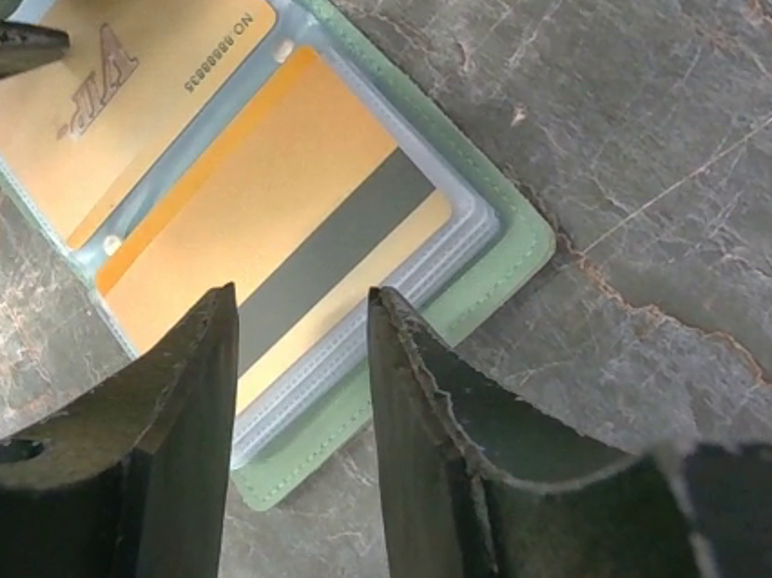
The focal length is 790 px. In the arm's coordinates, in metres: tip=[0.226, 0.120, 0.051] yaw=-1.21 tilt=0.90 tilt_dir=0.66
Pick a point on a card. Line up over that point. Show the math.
Card: pixel (162, 11)
Going straight down, the gripper lands at: (346, 284)
Gap right in the picture ≈ -0.051 m
Gap up in the picture ≈ 0.066 m
Picture right, in the arm's axes = (cos(yaw), sin(yaw)) = (cos(-1.21), sin(-1.21)) = (0.353, -0.936)
Picture up, in the arm's axes = (-sin(yaw), cos(yaw)) = (0.936, 0.353)
Move = gap right × picture right + gap up × picture up = -0.051 × (0.353, -0.936) + 0.066 × (0.936, 0.353) = (0.044, 0.071) m
New position = tip + move = (0.226, 0.120) + (0.044, 0.071) = (0.270, 0.191) m
Length of the move = √(0.044² + 0.071²) = 0.084 m
Already lined up (within 0.02 m)? 0.084 ≥ 0.02, so no
